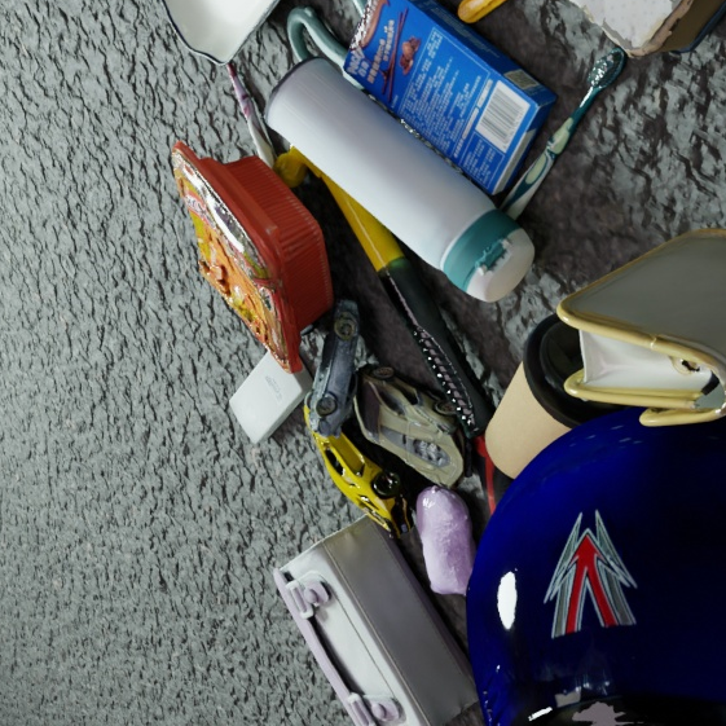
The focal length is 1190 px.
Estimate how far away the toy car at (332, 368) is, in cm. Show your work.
Edge pixels: (339, 300), (326, 437)
Real size across the view ≈ 11.9 cm
Size in pixels = √((339 − 326)² + (437 − 300)²) = 138 px
Distance from the camera = focal length × real size / size in pixels = 1190 × 11.9 / 138 = 102.6 cm
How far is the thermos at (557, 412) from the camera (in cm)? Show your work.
Edge pixels: (553, 315), (513, 478)
Real size across the view ≈ 11.9 cm
Size in pixels = √((553 − 513)² + (478 − 315)²) = 168 px
Distance from the camera = focal length × real size / size in pixels = 1190 × 11.9 / 168 = 84.3 cm
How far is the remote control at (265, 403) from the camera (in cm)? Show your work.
Edge pixels: (306, 369), (250, 440)
Real size across the view ≈ 9.0 cm
Size in pixels = √((306 − 250)² + (440 − 369)²) = 90 px
Distance from the camera = focal length × real size / size in pixels = 1190 × 9.0 / 90 = 119.0 cm
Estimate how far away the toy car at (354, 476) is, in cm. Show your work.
Edge pixels: (311, 436), (409, 517)
Real size across the view ≈ 11.4 cm
Size in pixels = √((409 − 311)² + (517 − 436)²) = 127 px
Distance from the camera = focal length × real size / size in pixels = 1190 × 11.4 / 127 = 106.8 cm
